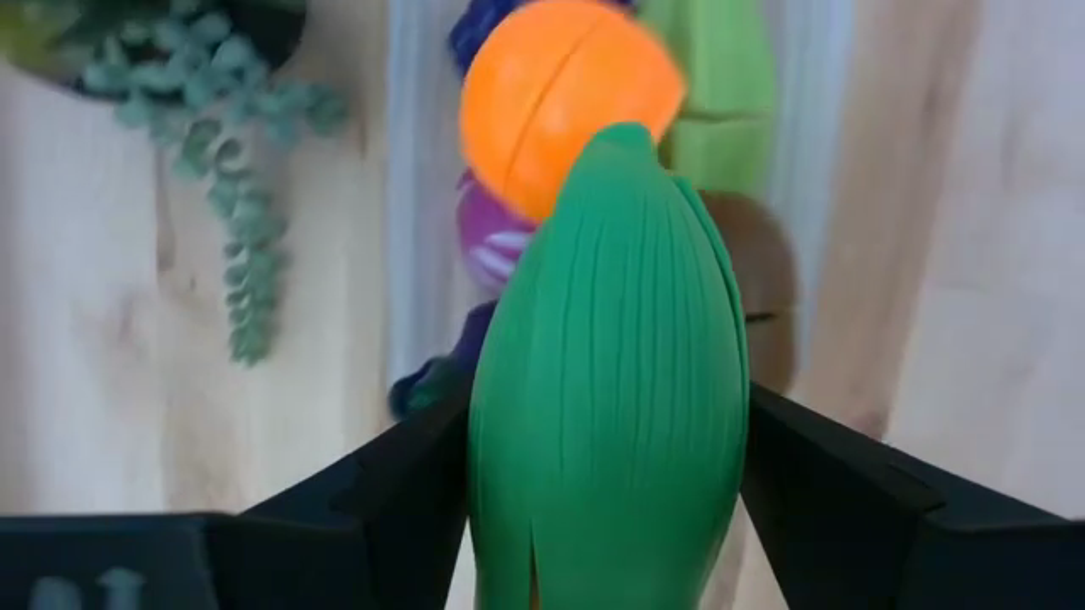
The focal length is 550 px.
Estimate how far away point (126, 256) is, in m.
0.239
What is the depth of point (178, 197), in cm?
23.1
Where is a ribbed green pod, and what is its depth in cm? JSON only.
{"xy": [607, 400], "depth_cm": 7.4}
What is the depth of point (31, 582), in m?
0.037
